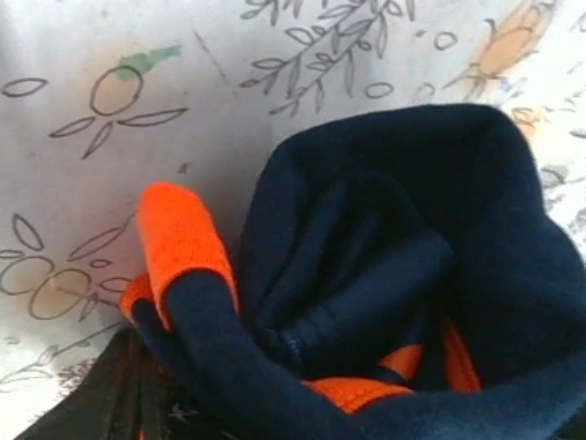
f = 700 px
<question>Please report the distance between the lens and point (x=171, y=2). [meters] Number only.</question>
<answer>0.096</answer>
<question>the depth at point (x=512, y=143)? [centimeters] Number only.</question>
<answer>11.0</answer>
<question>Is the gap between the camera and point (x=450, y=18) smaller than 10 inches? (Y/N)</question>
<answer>Y.</answer>
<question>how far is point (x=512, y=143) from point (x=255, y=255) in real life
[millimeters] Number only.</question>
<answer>40</answer>
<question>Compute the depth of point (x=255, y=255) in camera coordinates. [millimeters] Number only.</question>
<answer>108</answer>
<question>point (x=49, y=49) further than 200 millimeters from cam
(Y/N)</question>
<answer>N.</answer>
